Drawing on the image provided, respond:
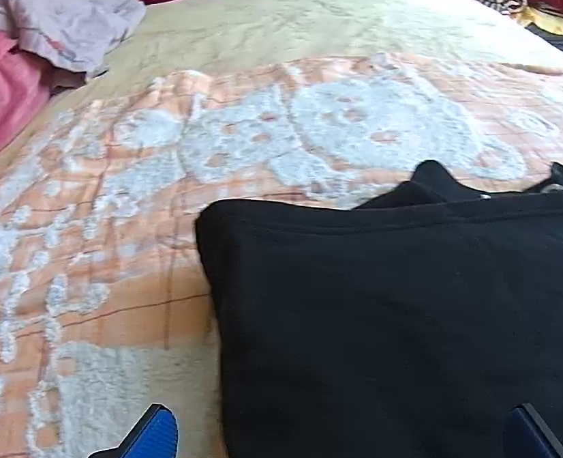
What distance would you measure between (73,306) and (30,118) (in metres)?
0.441

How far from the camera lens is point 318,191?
0.297m

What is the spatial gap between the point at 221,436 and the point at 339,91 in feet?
1.255

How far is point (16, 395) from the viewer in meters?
0.184

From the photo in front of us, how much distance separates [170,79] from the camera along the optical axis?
0.471 metres

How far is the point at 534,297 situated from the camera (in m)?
0.188

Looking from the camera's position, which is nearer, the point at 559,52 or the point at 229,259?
the point at 229,259

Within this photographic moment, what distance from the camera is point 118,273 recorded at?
0.807 feet

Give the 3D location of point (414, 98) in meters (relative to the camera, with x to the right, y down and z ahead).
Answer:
(0.140, -0.147, 0.433)

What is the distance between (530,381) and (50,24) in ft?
2.619

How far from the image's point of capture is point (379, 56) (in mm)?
546

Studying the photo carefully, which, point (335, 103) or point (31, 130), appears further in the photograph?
point (31, 130)

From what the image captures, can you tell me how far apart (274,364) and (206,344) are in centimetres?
5.1

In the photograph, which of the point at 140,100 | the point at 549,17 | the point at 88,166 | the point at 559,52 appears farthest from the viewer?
the point at 549,17

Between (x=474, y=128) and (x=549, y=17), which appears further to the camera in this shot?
(x=549, y=17)

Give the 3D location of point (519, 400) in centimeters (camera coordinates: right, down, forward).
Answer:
(9.5, 6.7, 13.9)

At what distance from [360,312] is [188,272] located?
0.109 meters

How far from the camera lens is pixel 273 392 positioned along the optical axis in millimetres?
158

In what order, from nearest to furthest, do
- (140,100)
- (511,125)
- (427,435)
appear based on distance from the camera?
(427,435)
(511,125)
(140,100)

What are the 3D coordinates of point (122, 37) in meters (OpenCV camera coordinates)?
(-0.351, -0.422, 0.802)

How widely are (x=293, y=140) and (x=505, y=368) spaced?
0.867 ft

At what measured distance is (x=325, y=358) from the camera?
0.167 metres

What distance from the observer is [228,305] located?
0.628ft
